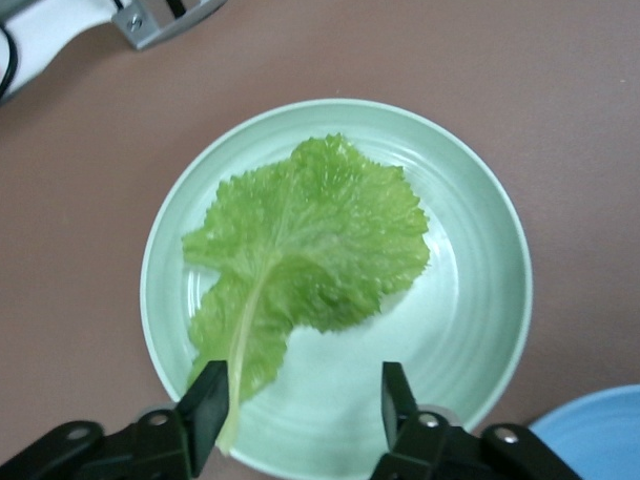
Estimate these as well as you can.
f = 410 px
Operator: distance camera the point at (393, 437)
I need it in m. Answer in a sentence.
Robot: From where the picture was taken, the point at (393, 437) is about 0.126 metres away.
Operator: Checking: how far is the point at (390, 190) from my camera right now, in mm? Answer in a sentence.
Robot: Measured from the camera, the point at (390, 190) is 213 millimetres away.
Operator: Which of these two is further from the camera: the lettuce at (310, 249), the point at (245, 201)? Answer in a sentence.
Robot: In this photo, of the lettuce at (310, 249) and the point at (245, 201), the more distant one is the point at (245, 201).
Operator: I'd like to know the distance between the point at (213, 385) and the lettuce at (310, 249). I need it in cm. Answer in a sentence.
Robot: The direct distance between the point at (213, 385) and the lettuce at (310, 249) works out to 8.5 centimetres.
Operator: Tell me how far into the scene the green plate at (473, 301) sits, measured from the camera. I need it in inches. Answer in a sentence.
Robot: From the lens, the green plate at (473, 301) is about 8.3 inches away.
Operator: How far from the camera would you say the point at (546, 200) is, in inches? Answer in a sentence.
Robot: The point at (546, 200) is at a depth of 9.1 inches.
